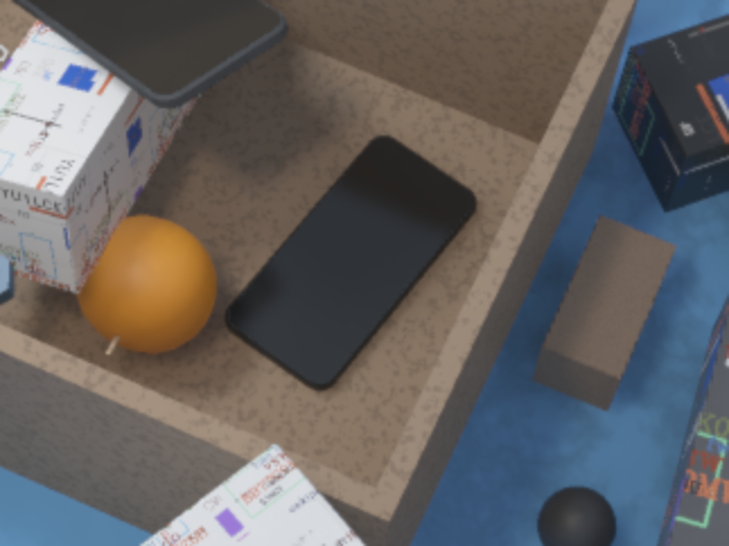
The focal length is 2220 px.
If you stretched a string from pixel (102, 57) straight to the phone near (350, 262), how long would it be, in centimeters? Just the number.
18.5
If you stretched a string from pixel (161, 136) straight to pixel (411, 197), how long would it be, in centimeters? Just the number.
14.1
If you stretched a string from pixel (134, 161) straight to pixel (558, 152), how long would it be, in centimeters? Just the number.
22.2
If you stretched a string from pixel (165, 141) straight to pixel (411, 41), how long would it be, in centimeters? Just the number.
14.2
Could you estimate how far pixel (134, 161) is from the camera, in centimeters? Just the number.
111.2
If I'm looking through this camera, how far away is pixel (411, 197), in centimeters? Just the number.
118.8
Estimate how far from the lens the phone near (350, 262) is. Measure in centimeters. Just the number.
117.0
